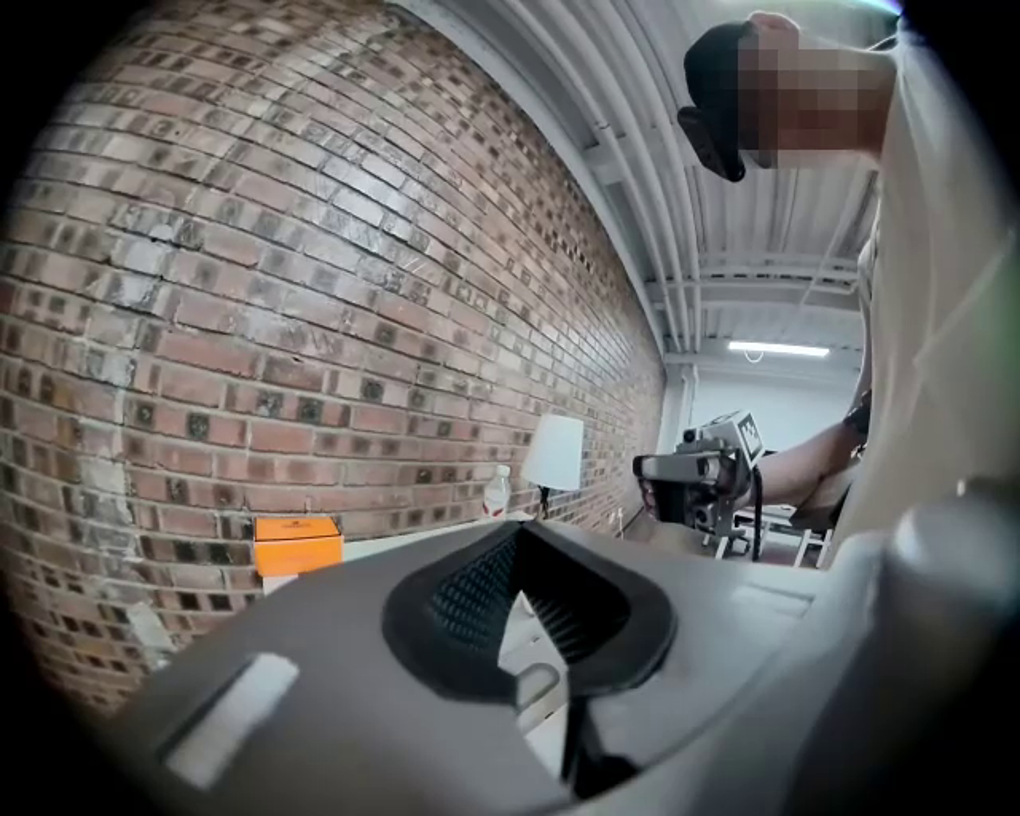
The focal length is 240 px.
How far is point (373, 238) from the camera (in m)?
0.427
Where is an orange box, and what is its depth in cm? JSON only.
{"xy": [309, 536], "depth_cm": 32.8}
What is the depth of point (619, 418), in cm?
195.7
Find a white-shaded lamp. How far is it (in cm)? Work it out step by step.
Pixel: (558, 440)
Edges: (524, 464), (579, 468)
Span in pixels = √((579 - 524)² + (468 - 464)²) = 55 px
Actual span ≈ 14.8 cm
Depth = focal length × actual span / span in pixels = 240 × 14.8 / 55 = 64.6 cm
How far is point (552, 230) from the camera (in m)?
0.928
